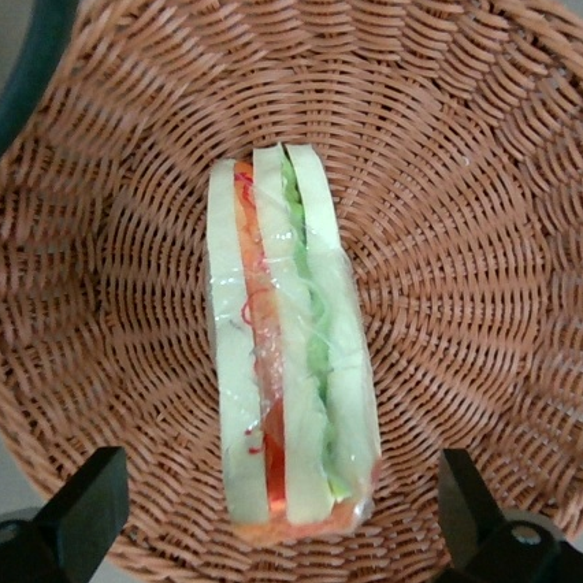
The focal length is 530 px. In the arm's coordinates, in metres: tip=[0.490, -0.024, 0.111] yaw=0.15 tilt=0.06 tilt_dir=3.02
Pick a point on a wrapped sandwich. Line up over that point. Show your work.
Wrapped sandwich: at (288, 377)
Where the gripper would land: (287, 456)
Offset right in the picture ~ 0.000 m
Offset up in the picture ~ 0.023 m
Picture right, in the arm's axes = (cos(yaw), sin(yaw)) = (cos(0.15), sin(0.15)) = (0.989, 0.149)
Picture up, in the arm's axes = (-sin(yaw), cos(yaw)) = (-0.149, 0.989)
Move = offset right * picture right + offset up * picture up = 0.000 * (0.989, 0.149) + 0.023 * (-0.149, 0.989) = (-0.003, 0.023) m
New position = tip + move = (0.490, -0.024) + (-0.003, 0.023) = (0.487, -0.001) m
Length of the move = sqrt((-0.003)**2 + 0.023**2) = 0.023 m
Lined up already (within 0.02 m)? 0.023 >= 0.02, so no
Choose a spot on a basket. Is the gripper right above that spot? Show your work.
Basket: at (541, 225)
Where the gripper would land: (287, 456)
Offset right in the picture ~ 0.106 m
Offset up in the picture ~ 0.066 m
Picture right, in the arm's axes = (cos(yaw), sin(yaw)) = (cos(0.15), sin(0.15)) = (0.989, 0.149)
Picture up, in the arm's axes = (-sin(yaw), cos(yaw)) = (-0.149, 0.989)
Move = offset right * picture right + offset up * picture up = 0.106 * (0.989, 0.149) + 0.066 * (-0.149, 0.989) = (0.095, 0.081) m
New position = tip + move = (0.490, -0.024) + (0.095, 0.081) = (0.585, 0.057) m
Length of the move = sqrt(0.095**2 + 0.081**2) = 0.125 m
Lined up (within 0.02 m)? 0.125 >= 0.02, so no
